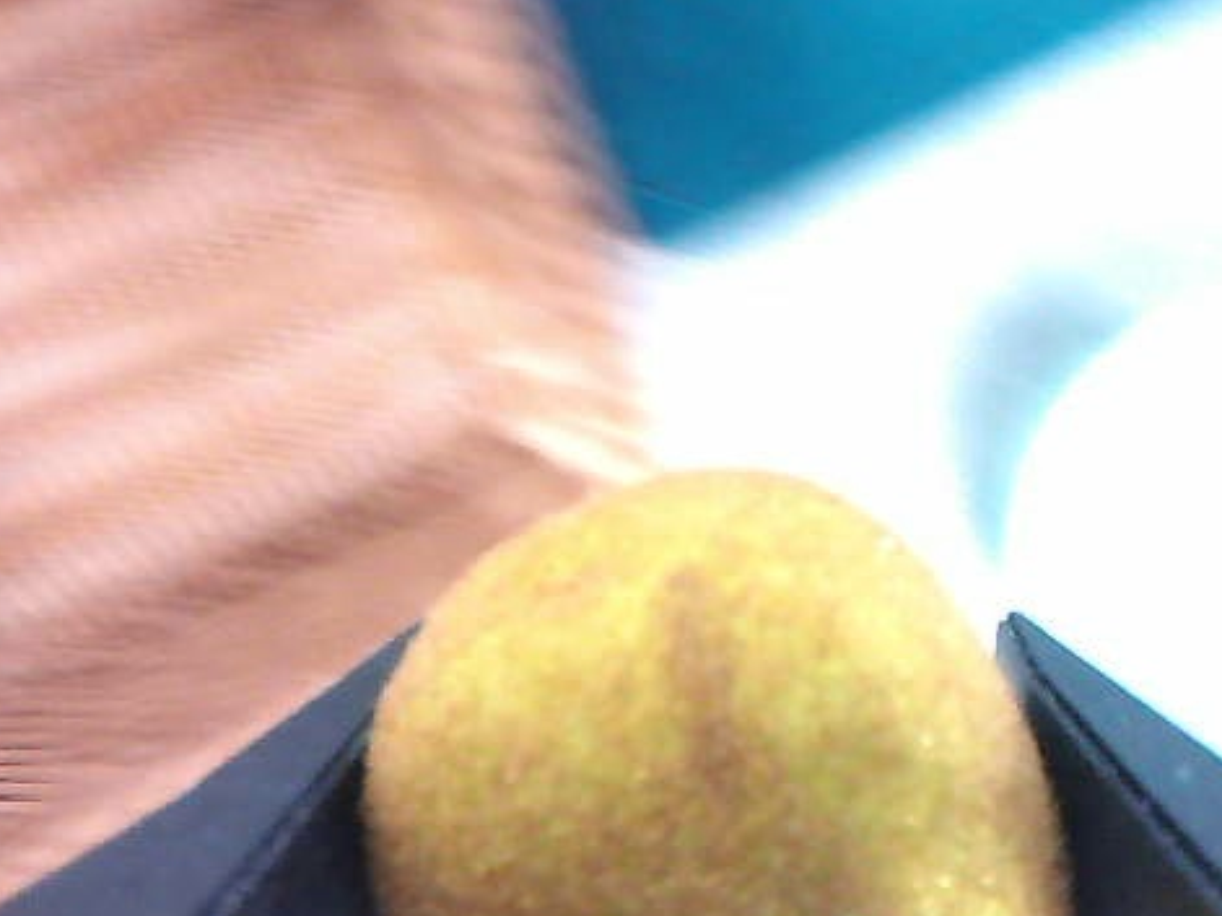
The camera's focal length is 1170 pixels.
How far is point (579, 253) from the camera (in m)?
0.220
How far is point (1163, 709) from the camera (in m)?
0.315
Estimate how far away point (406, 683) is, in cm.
9.5
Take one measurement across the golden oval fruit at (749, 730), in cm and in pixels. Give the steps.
Real size ≈ 5.3 cm
Opposite edges: (372, 730), (1028, 730)
Size in the image = 1028 - 372 = 656 px
